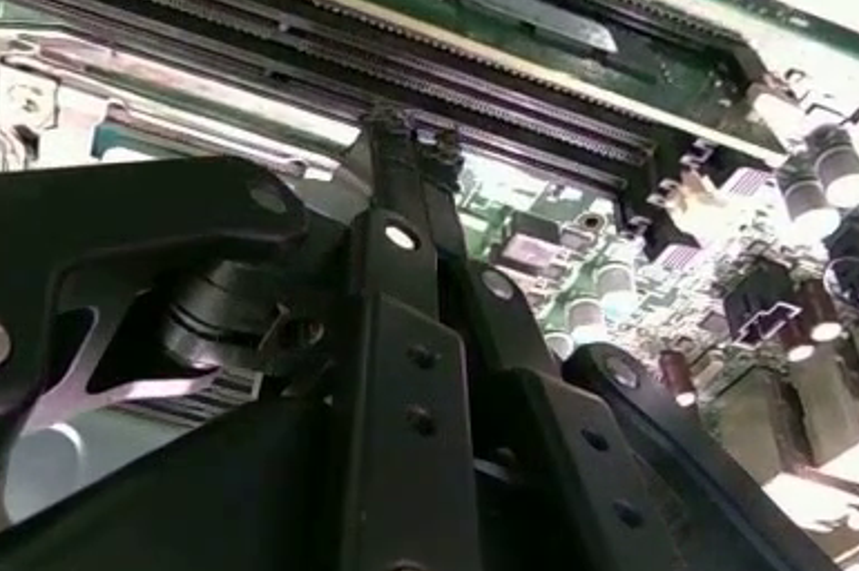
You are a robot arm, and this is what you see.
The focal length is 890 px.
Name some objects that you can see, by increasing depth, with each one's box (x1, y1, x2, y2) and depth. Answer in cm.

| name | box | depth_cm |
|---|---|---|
| cylindrical capacitor | [779, 172, 841, 243] | 16.3 |
| cylindrical capacitor | [797, 279, 843, 343] | 17.9 |
| cylindrical capacitor | [776, 317, 814, 364] | 18.5 |
| cylindrical capacitor | [593, 261, 638, 319] | 18.6 |
| cylindrical capacitor | [567, 297, 609, 348] | 19.4 |
| cylindrical capacitor | [658, 350, 698, 408] | 20.5 |

